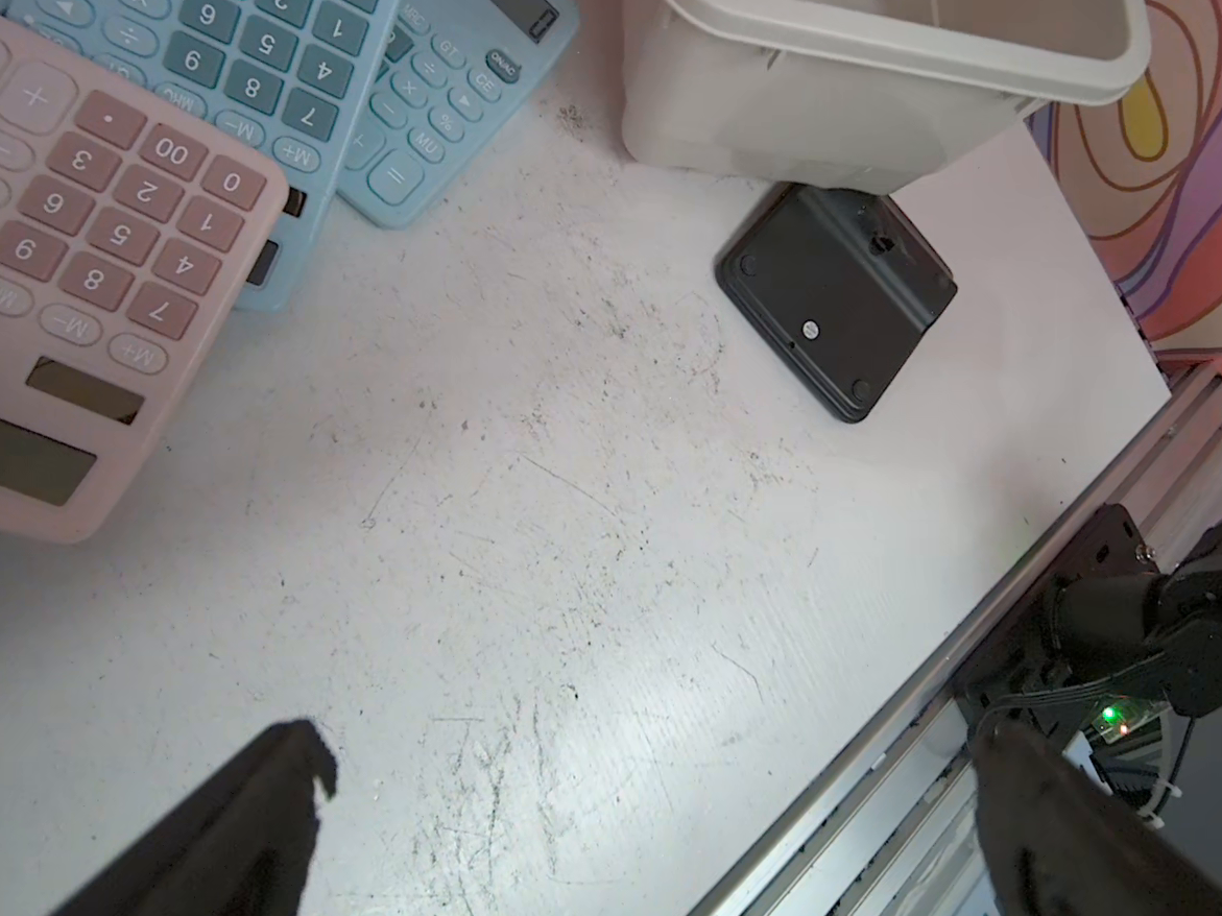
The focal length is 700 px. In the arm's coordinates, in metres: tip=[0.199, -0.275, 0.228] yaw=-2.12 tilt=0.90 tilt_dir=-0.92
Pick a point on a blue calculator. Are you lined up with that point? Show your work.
Blue calculator: at (488, 18)
Going straight down, the gripper lands at: (414, 684)
Gap right in the image ≈ 0.000 m
Gap up in the image ≈ 0.284 m
Image right, in the arm's axes = (cos(yaw), sin(yaw)) = (cos(-2.12), sin(-2.12)) = (-0.522, -0.853)
Image up, in the arm's axes = (-sin(yaw), cos(yaw)) = (0.853, -0.522)
Move = gap right × image right + gap up × image up = 0.000 × (-0.522, -0.853) + 0.284 × (0.853, -0.522) = (0.242, -0.148) m
Target = tip + move = (0.199, -0.275) + (0.242, -0.148) = (0.441, -0.423) m
Length of the move = √(0.242² + (-0.148)²) = 0.284 m
Lined up (within 0.02 m)? 0.284 ≥ 0.02, so no
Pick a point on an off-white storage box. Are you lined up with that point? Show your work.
Off-white storage box: at (864, 82)
Going straight down, the gripper lands at: (414, 684)
Gap right in the image ≈ 0.147 m
Gap up in the image ≈ 0.228 m
Image right, in the arm's axes = (cos(yaw), sin(yaw)) = (cos(-2.12), sin(-2.12)) = (-0.522, -0.853)
Image up, in the arm's axes = (-sin(yaw), cos(yaw)) = (0.853, -0.522)
Move = gap right × image right + gap up × image up = 0.147 × (-0.522, -0.853) + 0.228 × (0.853, -0.522) = (0.118, -0.244) m
Target = tip + move = (0.199, -0.275) + (0.118, -0.244) = (0.317, -0.519) m
Length of the move = √(0.118² + (-0.244)²) = 0.271 m
Lined up (within 0.02 m)? 0.271 ≥ 0.02, so no
